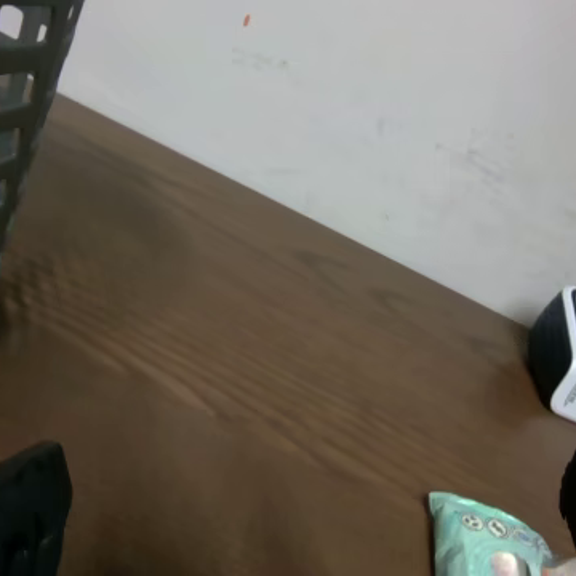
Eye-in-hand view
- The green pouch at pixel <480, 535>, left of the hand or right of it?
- right
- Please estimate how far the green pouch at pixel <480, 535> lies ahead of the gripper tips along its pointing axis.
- 13.0 cm
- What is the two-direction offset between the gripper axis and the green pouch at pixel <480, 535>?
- right: 9.5 cm, down: 18.1 cm
